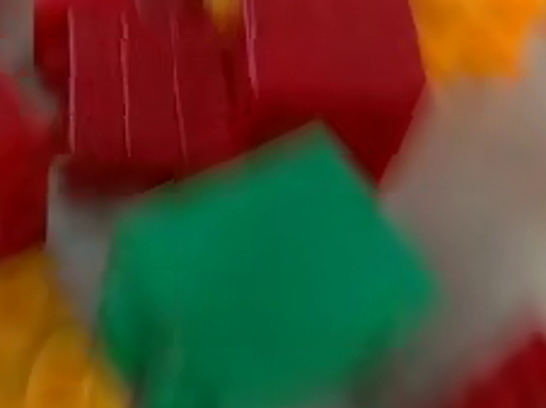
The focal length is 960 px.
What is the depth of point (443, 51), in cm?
19.5
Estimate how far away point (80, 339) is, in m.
0.14
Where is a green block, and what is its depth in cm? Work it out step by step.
Pixel: (264, 281)
Opposite edges: (116, 366), (378, 211)
Size in the image = sqrt((378 - 116)^2 + (366 - 211)^2) = 304 px
True size: about 4.6 cm
Distance from the camera = focal length * true size / size in the image = 960 * 4.6 / 304 = 14.5 cm
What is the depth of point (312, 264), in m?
0.14
